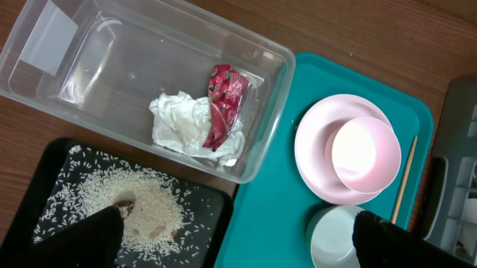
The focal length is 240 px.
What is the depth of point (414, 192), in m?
0.42
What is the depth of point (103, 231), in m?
0.08
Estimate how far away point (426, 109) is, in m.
0.44
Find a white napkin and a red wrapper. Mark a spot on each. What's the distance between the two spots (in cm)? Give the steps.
White napkin: pixel (182, 123), depth ≈ 34.0 cm
Red wrapper: pixel (227, 83), depth ≈ 36.0 cm
Gap in the image plane ≈ 8.7 cm
Depth gap = 36.0 − 34.0 = 2.0 cm
Total distance = √(gap in the image plane² + depth gap²) = √(8.7² + 2.0²) = 8.9 cm
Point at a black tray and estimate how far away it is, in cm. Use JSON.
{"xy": [57, 158], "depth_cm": 35.3}
